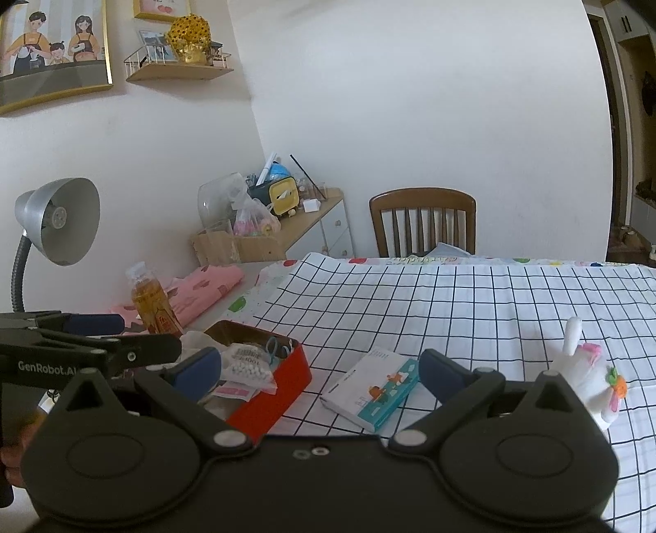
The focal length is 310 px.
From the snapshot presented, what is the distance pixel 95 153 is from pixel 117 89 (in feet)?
0.778

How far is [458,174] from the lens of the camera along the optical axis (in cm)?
114.1

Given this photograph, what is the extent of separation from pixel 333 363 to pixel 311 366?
0.035 meters

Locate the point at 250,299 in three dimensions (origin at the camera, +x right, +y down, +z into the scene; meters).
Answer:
(-0.165, 0.045, 0.693)

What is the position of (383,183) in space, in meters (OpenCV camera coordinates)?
(0.270, -0.428, 1.283)

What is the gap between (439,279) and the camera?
592 mm

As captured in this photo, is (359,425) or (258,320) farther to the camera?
(258,320)

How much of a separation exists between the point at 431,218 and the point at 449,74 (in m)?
0.627

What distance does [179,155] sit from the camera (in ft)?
3.055

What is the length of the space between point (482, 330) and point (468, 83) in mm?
1056

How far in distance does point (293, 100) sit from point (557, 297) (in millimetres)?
1290

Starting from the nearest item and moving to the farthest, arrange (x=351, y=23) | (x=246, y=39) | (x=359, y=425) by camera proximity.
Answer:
(x=359, y=425), (x=351, y=23), (x=246, y=39)

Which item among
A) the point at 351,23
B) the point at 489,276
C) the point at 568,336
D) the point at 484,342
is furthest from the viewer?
the point at 351,23

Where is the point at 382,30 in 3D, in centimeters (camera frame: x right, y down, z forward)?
(25.1, -103.4, 93.5)

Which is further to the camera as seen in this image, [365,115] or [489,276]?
[365,115]

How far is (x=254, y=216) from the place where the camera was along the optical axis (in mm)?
971

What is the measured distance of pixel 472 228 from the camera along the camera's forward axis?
1.063 metres

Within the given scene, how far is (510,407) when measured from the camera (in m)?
0.074

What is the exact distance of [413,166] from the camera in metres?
1.201

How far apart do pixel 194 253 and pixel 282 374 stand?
77.7cm

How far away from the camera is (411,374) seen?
0.368 meters

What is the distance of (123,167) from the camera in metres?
0.729

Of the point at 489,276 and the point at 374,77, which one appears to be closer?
the point at 489,276
